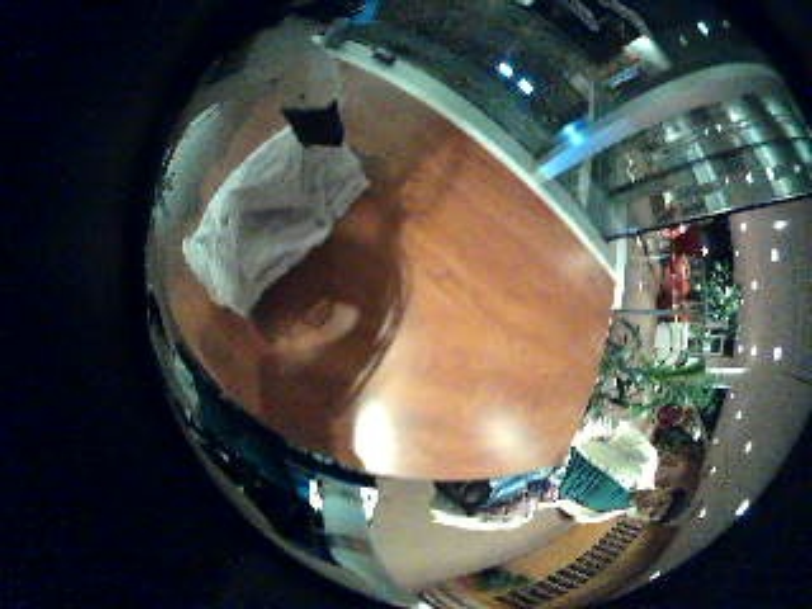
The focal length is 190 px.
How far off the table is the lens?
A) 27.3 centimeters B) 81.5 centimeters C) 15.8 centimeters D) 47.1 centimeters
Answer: A
